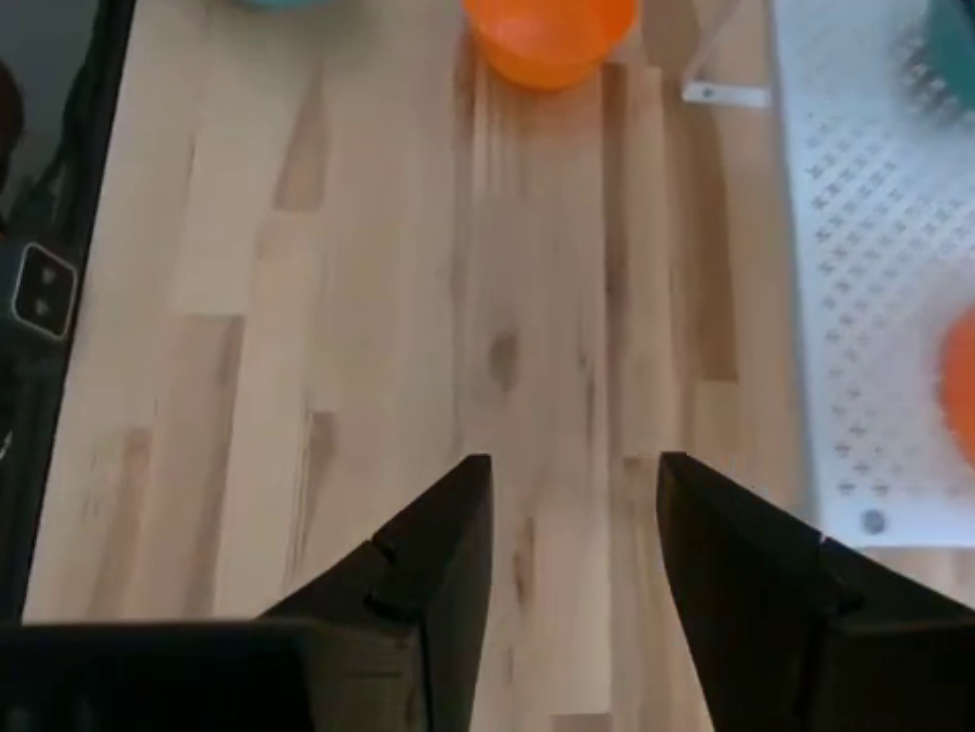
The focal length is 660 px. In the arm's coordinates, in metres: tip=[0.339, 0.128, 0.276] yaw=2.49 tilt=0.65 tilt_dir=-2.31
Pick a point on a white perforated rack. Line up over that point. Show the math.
White perforated rack: pixel (935, 194)
Where the gripper would land: (506, 537)
Offset right in the picture ~ 0.196 m
Offset up in the picture ~ 0.153 m
Picture right, in the arm's axes = (cos(yaw), sin(yaw)) = (cos(2.49), sin(2.49)) = (-0.795, 0.606)
Picture up, in the arm's axes = (-sin(yaw), cos(yaw)) = (-0.606, -0.795)
Move = offset right * picture right + offset up * picture up = 0.196 * (-0.795, 0.606) + 0.153 * (-0.606, -0.795) = (-0.249, -0.003) m
Target = tip + move = (0.339, 0.128) + (-0.249, -0.003) = (0.090, 0.125) m
Length of the move = sqrt((-0.249)**2 + (-0.003)**2) = 0.249 m
Lined up before moving (within 0.02 m)? 0.249 >= 0.02, so no
